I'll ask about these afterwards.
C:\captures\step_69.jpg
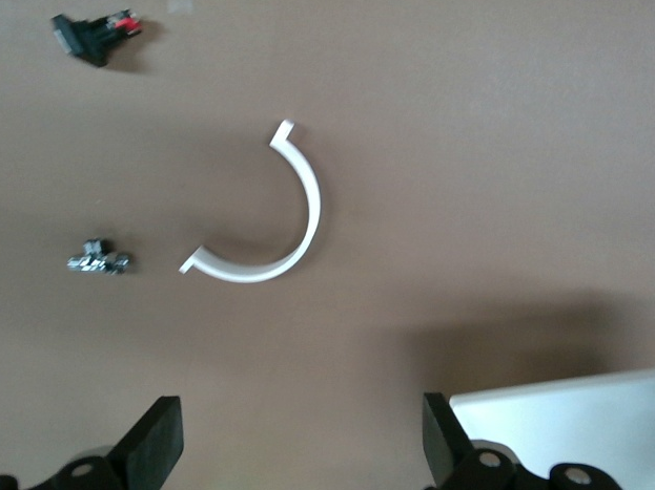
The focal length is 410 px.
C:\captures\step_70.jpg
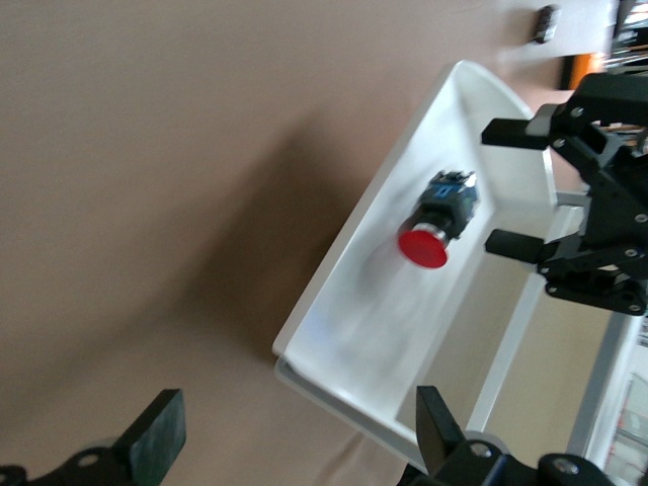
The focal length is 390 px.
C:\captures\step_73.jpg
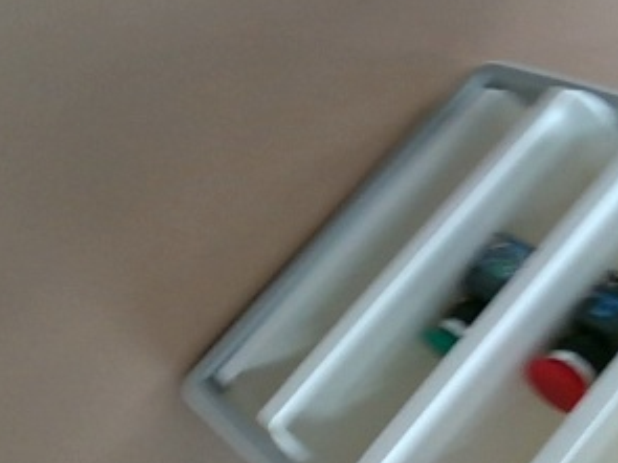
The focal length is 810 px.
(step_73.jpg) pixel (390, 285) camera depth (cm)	42.9
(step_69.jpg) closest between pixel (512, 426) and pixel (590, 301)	pixel (512, 426)
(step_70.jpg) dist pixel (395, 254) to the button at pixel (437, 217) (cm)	4.3
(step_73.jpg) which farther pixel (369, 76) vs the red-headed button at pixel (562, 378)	pixel (369, 76)
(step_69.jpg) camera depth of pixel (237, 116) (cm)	39.6
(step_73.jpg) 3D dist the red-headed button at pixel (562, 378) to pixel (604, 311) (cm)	4.3
